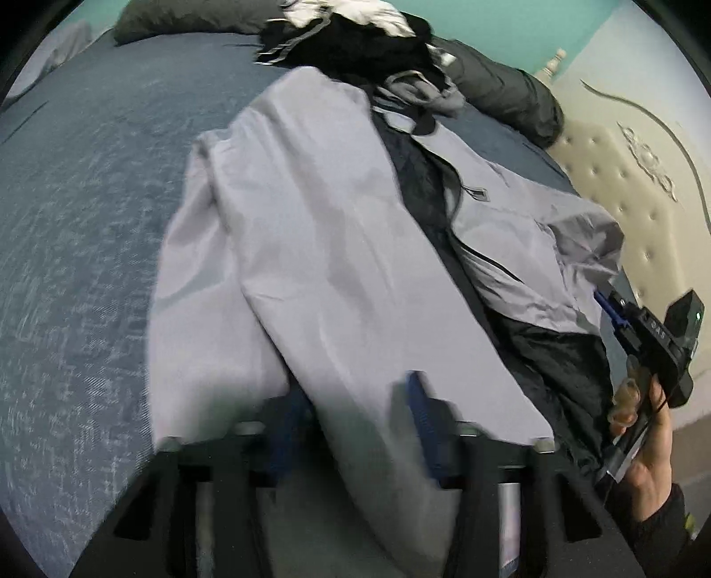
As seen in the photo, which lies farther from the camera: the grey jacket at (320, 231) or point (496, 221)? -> point (496, 221)
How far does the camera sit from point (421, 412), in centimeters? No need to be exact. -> 10 centimeters
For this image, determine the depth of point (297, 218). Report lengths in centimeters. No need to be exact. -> 17 centimeters
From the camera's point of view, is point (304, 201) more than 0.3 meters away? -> no
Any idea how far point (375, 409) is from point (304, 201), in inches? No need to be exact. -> 5 inches
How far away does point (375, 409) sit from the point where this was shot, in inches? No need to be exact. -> 5 inches
